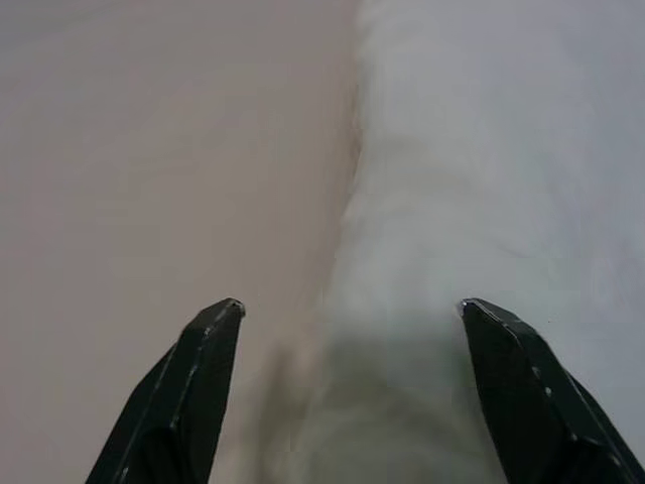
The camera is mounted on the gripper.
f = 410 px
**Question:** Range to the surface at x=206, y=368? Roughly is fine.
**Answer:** 0.08 m

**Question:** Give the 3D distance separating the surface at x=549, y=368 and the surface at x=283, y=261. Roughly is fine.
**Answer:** 0.16 m

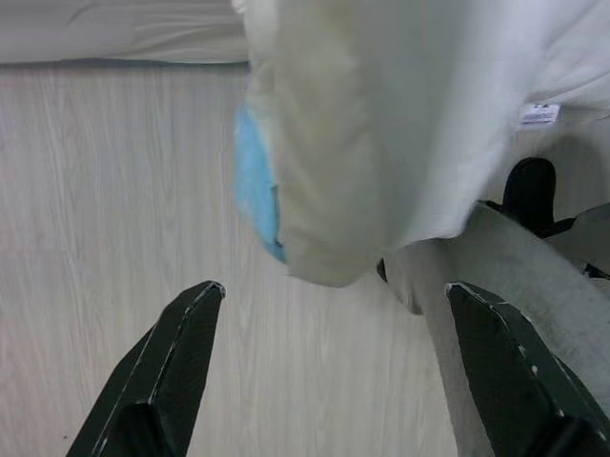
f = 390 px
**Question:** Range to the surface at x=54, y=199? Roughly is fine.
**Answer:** 0.68 m

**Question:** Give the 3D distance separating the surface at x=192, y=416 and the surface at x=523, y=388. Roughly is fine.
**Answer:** 0.07 m

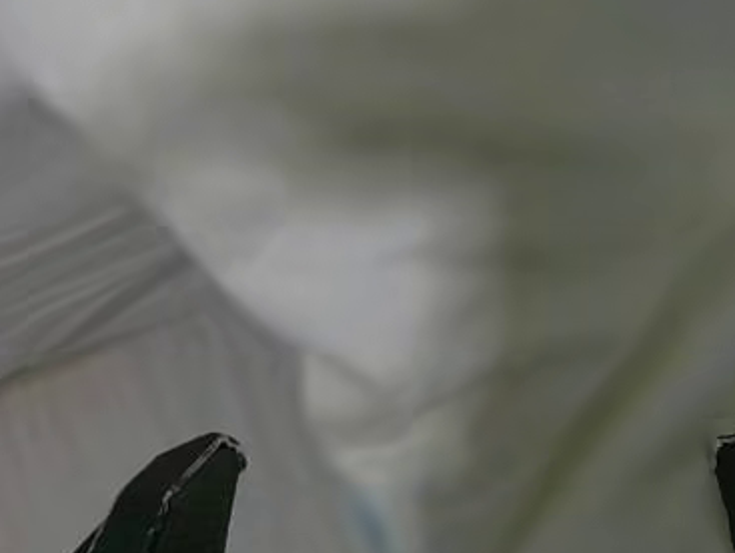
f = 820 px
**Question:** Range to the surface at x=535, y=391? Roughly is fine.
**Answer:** 0.12 m

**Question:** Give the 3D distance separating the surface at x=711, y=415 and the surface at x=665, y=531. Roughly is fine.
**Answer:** 0.02 m

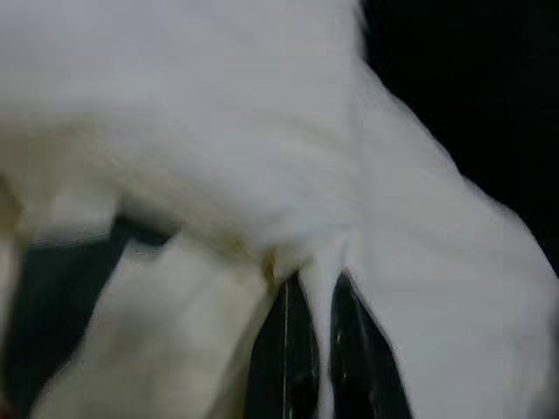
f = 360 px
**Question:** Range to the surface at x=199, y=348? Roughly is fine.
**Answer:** 0.09 m

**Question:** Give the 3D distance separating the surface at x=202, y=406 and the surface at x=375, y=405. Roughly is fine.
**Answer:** 0.04 m

